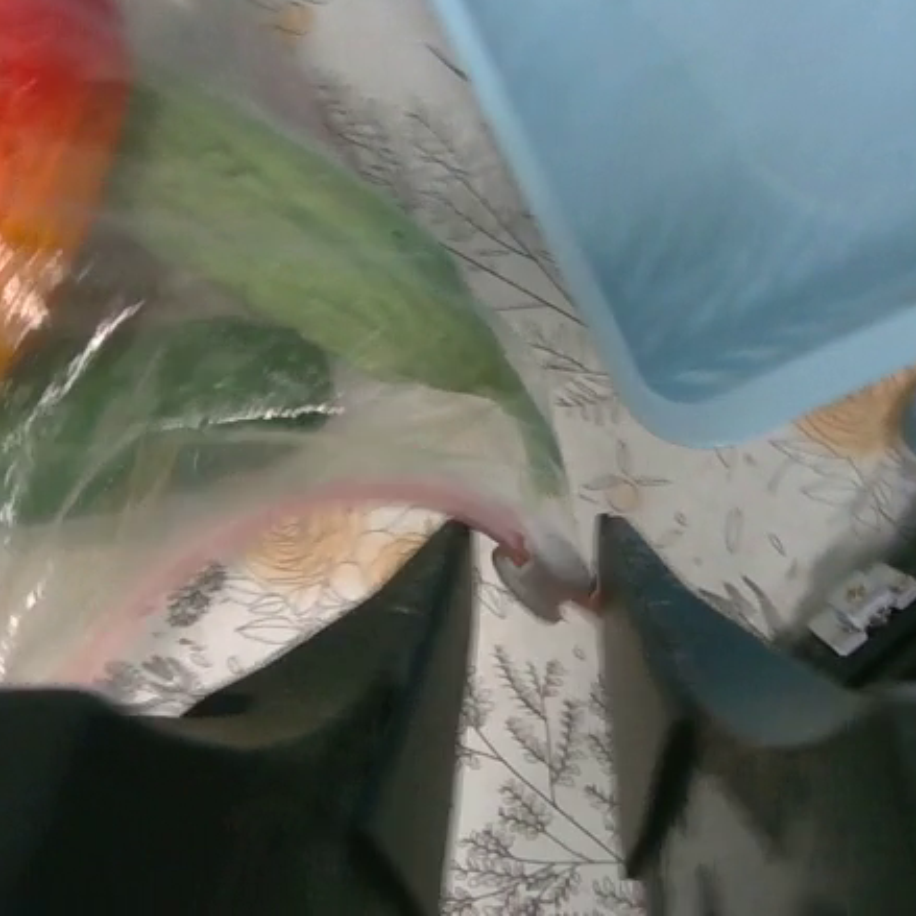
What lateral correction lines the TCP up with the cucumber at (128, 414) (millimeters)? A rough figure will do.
left: 89 millimetres
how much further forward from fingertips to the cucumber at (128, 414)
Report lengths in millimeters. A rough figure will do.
about 46 millimetres
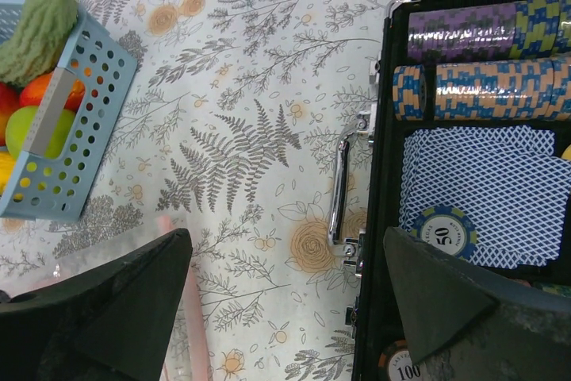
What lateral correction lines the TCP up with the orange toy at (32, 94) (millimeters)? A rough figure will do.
left: 266 millimetres
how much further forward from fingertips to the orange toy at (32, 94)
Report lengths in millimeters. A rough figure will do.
about 223 millimetres
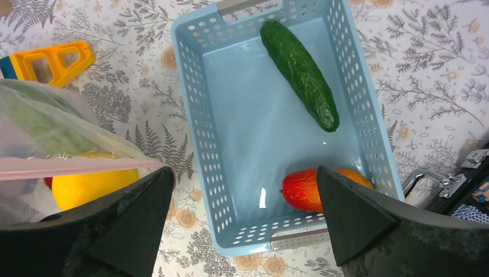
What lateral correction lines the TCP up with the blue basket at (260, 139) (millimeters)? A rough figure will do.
right: 20 millimetres
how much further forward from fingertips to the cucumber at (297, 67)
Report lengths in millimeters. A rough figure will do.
about 196 millimetres
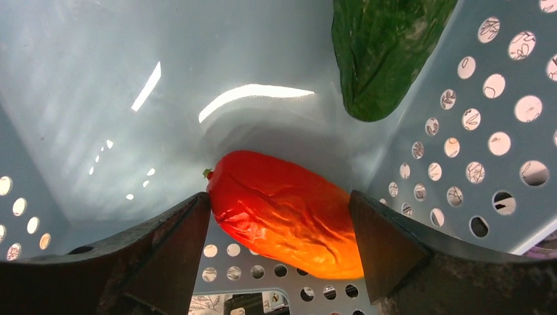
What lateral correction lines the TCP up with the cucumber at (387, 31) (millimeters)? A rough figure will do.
right: 33 millimetres
